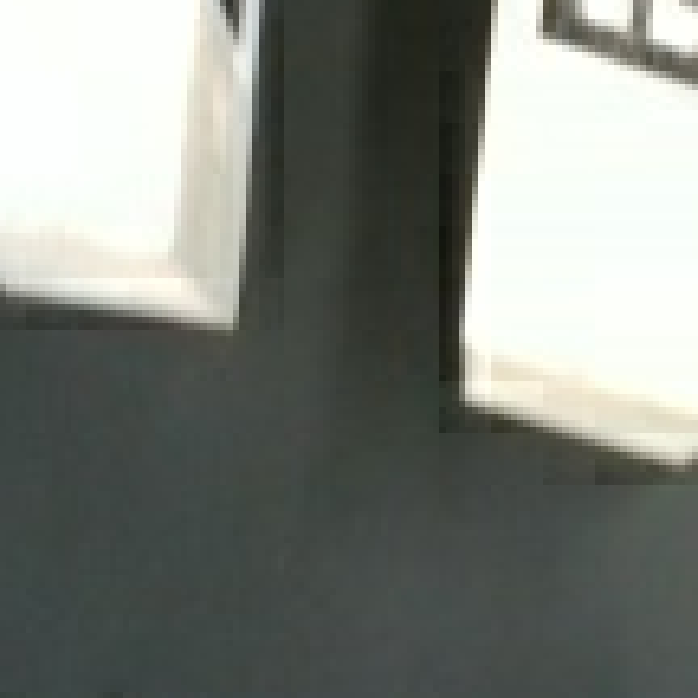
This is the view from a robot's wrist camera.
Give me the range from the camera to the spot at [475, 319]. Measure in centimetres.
Around 10.6 cm.
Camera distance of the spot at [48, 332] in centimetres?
Roughly 14.3 cm.
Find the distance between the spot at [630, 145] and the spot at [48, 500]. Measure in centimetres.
About 8.0 cm apart.
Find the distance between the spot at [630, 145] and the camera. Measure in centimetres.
Somewhere near 10.6 cm.
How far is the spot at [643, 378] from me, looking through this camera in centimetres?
The camera is 10.3 cm from the spot at [643, 378].
